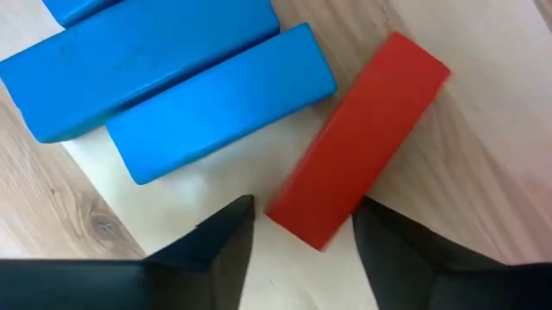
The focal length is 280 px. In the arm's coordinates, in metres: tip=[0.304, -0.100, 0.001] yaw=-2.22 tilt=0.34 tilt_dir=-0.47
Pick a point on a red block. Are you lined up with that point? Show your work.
Red block: pixel (358, 164)
Spot straight below the gripper: (304, 206)
Offset right in the picture ~ 0.017 m
Offset up in the picture ~ 0.017 m
Picture right, in the arm's axes = (cos(yaw), sin(yaw)) = (cos(-2.22), sin(-2.22)) = (-0.605, -0.797)
Picture up, in the arm's axes = (-sin(yaw), cos(yaw)) = (0.797, -0.605)
Move = offset right * picture right + offset up * picture up = 0.017 * (-0.605, -0.797) + 0.017 * (0.797, -0.605) = (0.003, -0.024) m
Goal = tip + move = (0.304, -0.100) + (0.003, -0.024) = (0.307, -0.124) m
Distance to move = sqrt(0.003**2 + (-0.024)**2) = 0.024 m
Lined up (within 0.02 m)? 0.024 >= 0.02, so no
